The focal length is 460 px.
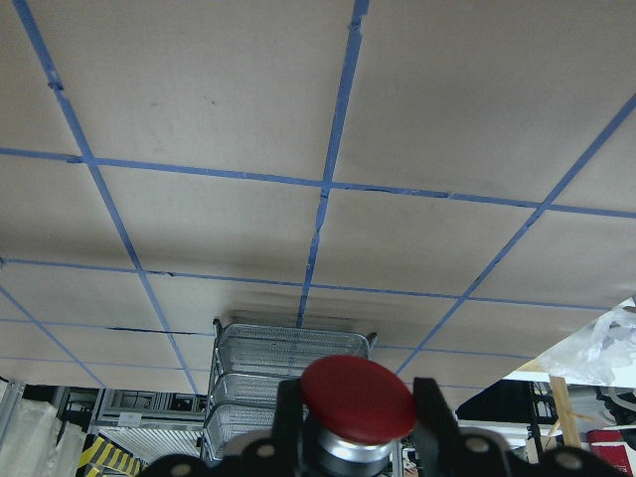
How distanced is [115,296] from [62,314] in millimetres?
152

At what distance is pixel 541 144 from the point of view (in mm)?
423

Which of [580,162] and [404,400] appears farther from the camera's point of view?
[580,162]

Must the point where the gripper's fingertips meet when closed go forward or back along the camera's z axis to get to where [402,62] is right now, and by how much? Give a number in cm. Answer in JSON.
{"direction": "forward", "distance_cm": 19.5}

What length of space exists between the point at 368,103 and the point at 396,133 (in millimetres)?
44

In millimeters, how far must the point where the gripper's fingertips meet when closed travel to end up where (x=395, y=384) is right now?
18

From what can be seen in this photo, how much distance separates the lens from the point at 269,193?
0.50 meters

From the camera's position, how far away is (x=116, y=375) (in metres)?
1.13

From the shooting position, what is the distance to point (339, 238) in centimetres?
56.9

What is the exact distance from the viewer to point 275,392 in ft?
2.51

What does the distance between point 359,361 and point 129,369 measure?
41.94 inches

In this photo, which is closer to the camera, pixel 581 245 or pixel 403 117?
pixel 403 117

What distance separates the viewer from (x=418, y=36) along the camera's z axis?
1.101ft

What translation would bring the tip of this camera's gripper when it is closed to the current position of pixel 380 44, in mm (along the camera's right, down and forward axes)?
(32, -203, 182)

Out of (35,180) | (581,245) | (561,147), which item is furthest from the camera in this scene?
(581,245)

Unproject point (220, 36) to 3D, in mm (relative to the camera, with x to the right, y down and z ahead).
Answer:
(-74, -151, 341)

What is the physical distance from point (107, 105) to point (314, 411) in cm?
36.3

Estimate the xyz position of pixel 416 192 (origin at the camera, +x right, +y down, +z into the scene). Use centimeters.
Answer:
(10.2, -5.1, 48.8)

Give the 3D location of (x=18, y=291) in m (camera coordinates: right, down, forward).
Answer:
(-0.484, 0.082, 0.736)

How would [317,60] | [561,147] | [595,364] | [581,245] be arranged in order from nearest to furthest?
[317,60]
[561,147]
[581,245]
[595,364]

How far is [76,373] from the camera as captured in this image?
1.13m

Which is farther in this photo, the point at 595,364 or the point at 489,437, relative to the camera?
the point at 595,364

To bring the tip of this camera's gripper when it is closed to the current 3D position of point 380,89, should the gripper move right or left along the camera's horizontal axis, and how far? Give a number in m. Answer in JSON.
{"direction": "right", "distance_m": 0.036}

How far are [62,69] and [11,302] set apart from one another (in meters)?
0.57

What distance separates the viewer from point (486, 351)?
89.5cm

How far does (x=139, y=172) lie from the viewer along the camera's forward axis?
18.77 inches

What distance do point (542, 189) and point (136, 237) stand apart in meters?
0.48
